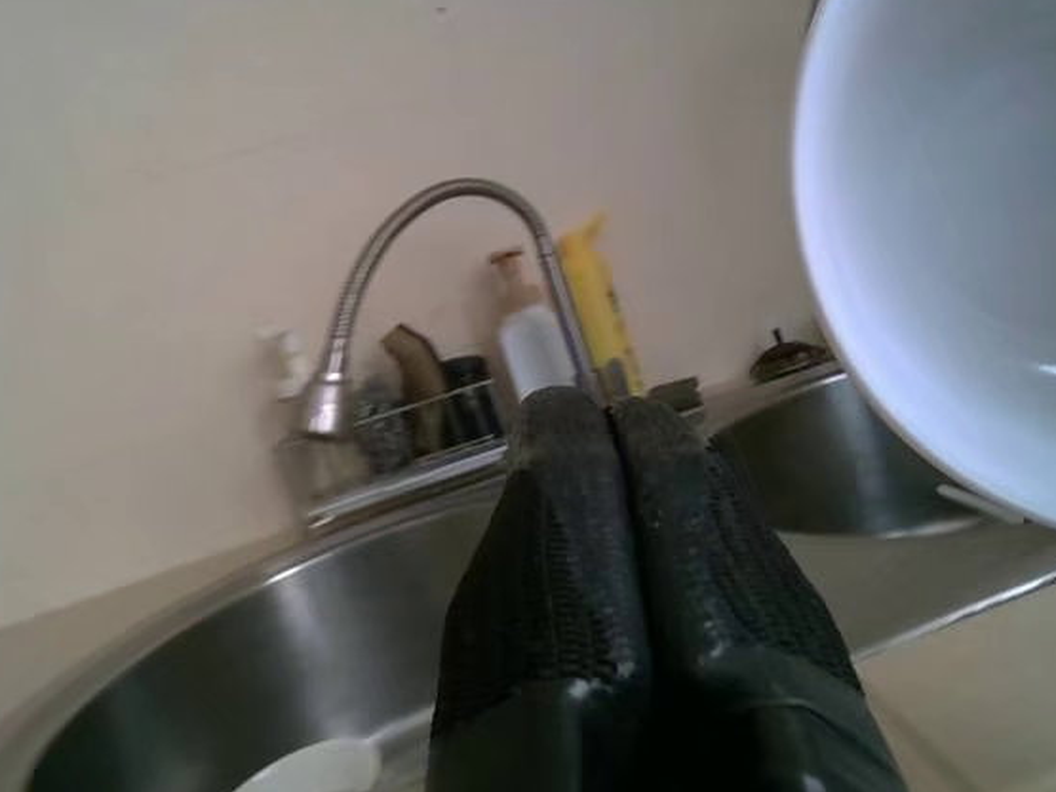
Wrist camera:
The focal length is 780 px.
> How big is the dish rack along its longest side? Reply in plain English.
The longest measurement of the dish rack is around 18.8 centimetres.
> The dish rack — how wide is it in reality? Reply in plain English.
The width of the dish rack is 7.7 centimetres.
> The white bowl @ [977, 143] is how far from the camera? Reply in plain English.
Measured from the camera, the white bowl @ [977, 143] is 15.3 centimetres away.
> I want to know how far the dish rack @ [333, 486] is from the white bowl @ [977, 143]. Reply in plain English.
The white bowl @ [977, 143] lies at a distance from the dish rack @ [333, 486] of about 59.7 centimetres.
> Which is nearest the camera out of the dish rack and the gooseneck faucet? Reply in plain English.
Weighing the dish rack against the gooseneck faucet for camera distance, the nearer is the gooseneck faucet.
